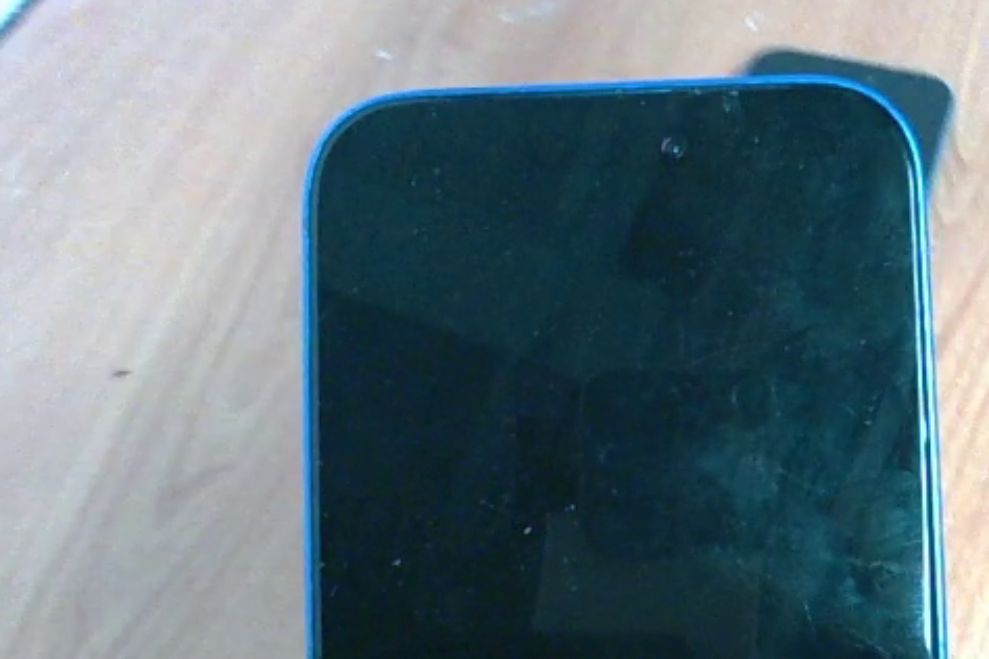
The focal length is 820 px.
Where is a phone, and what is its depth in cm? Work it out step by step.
Position in the image: (629, 635)
Opposite edges: (309, 507), (936, 496)
Size in the image = √((936 - 309)² + (507 - 496)²) = 627 px
True size ≈ 6.8 cm
Distance = focal length · true size / size in the image = 820 · 6.8 / 627 = 8.9 cm
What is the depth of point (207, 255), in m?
0.285
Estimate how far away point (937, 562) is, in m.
0.088
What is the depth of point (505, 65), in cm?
30.6
